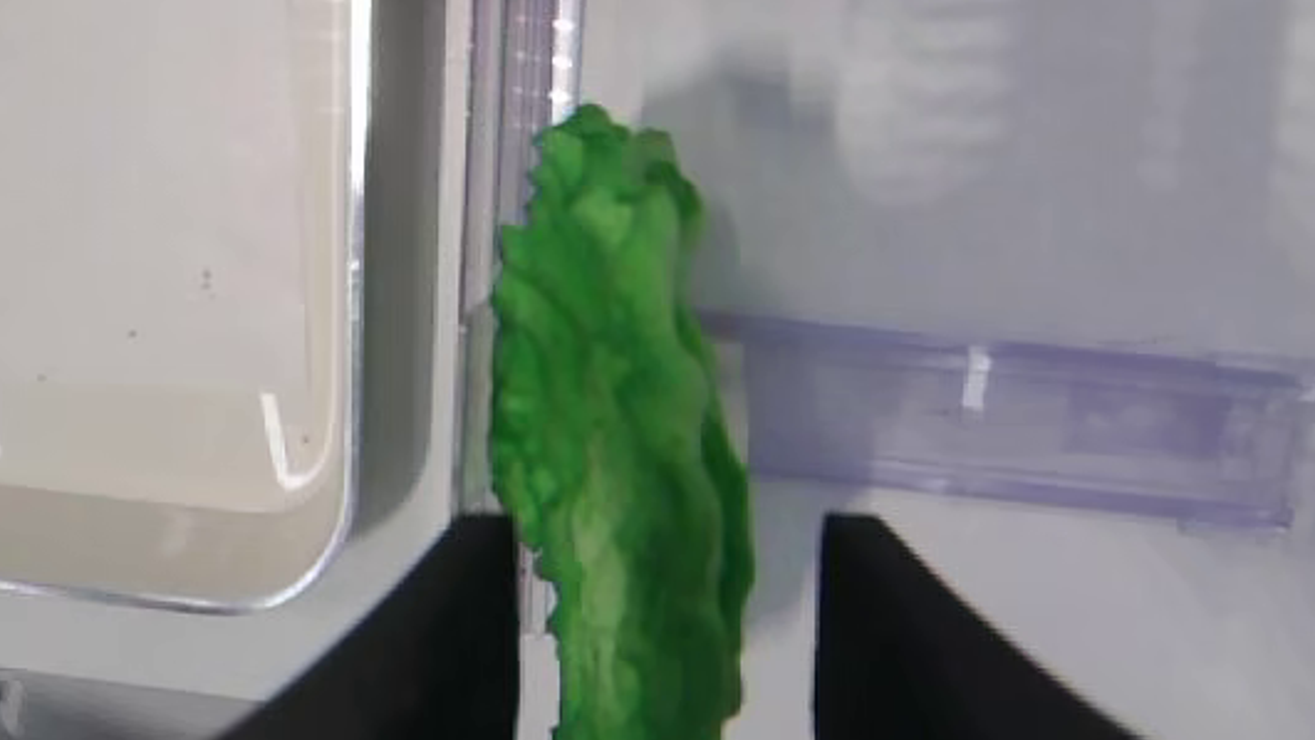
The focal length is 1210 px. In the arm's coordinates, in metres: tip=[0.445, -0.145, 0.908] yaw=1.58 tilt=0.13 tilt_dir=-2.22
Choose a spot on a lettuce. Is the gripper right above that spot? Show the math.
Lettuce: at (625, 610)
Where the gripper would land: (700, 416)
Offset right in the image ≈ -0.009 m
Offset up in the image ≈ -0.024 m
Image right, in the arm's axes = (cos(yaw), sin(yaw)) = (cos(1.58), sin(1.58)) = (-0.009, 1.000)
Image up, in the arm's axes = (-sin(yaw), cos(yaw)) = (-1.000, -0.009)
Move = offset right × image right + offset up × image up = -0.009 × (-0.009, 1.000) + (-0.024) × (-1.000, -0.009) = (0.024, -0.009) m
New position = tip + move = (0.445, -0.145) + (0.024, -0.009) = (0.469, -0.154) m
Length of the move = √(0.024² + (-0.009)²) = 0.026 m
Lined up (within 0.02 m)? 0.026 ≥ 0.02, so no
